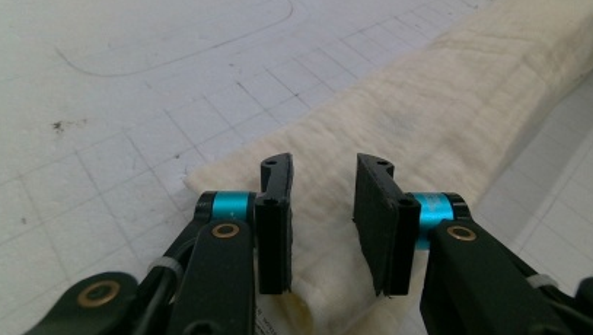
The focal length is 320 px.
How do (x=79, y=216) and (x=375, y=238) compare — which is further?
(x=79, y=216)

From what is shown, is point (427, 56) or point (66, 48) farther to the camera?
point (427, 56)

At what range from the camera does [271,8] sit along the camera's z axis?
213 mm

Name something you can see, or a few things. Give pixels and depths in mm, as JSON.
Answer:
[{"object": "cloth", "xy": [391, 128], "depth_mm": 152}]

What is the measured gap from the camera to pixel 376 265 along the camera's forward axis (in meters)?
0.083

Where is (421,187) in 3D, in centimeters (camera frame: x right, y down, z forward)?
(4.8, 0.7, 12.1)

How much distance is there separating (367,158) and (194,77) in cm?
10.5

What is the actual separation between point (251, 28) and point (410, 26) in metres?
0.114

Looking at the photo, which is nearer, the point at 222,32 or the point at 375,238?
the point at 375,238

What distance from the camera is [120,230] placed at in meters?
0.111

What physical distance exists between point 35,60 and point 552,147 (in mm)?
271

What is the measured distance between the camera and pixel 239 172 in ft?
0.377

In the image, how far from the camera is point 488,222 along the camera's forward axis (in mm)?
133

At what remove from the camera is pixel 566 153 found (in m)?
0.170

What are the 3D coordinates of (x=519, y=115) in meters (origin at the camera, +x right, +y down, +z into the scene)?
(0.113, -0.026, 0.161)

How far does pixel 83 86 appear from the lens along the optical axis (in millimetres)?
148

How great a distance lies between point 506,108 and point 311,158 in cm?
11.1

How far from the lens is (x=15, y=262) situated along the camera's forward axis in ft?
0.327
